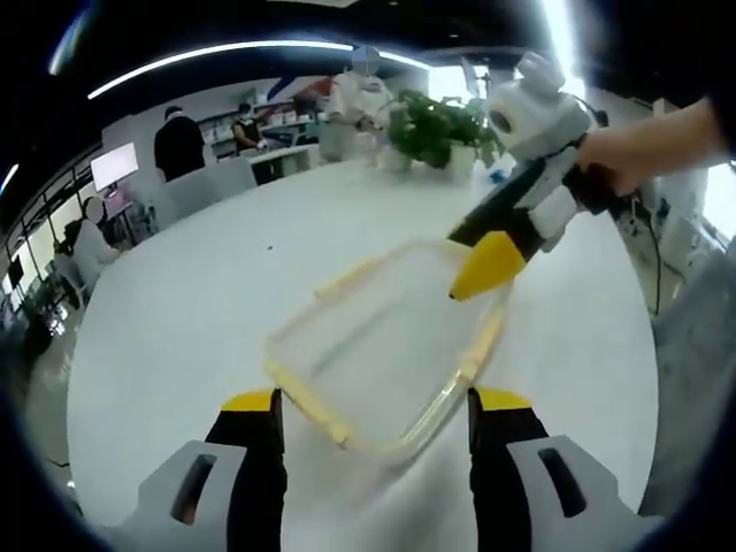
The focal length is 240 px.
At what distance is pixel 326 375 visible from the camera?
18.7 cm

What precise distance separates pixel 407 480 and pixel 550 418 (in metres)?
0.119

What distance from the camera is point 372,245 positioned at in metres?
0.361

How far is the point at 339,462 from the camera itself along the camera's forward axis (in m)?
0.128

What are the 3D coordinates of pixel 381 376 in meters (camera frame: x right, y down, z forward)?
(0.005, 0.080, 0.185)

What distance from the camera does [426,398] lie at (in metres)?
0.165

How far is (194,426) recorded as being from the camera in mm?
137

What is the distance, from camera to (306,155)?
266.2cm

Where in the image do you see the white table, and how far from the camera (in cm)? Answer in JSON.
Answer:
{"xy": [184, 311], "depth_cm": 26.2}

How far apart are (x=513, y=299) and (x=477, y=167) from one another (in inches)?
32.89

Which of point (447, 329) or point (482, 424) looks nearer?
point (482, 424)

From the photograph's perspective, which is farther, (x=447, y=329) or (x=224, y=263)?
(x=224, y=263)

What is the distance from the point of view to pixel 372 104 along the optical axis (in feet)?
3.870

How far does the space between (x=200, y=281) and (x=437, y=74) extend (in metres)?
5.676

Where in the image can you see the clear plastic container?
[385,345]

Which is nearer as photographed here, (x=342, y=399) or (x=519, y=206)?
(x=519, y=206)

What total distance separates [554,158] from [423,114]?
0.542 meters

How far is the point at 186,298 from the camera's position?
0.285 m

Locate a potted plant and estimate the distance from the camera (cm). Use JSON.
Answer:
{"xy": [431, 132], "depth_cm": 56.1}

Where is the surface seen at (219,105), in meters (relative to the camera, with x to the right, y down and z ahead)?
(-2.725, -3.007, 2.783)
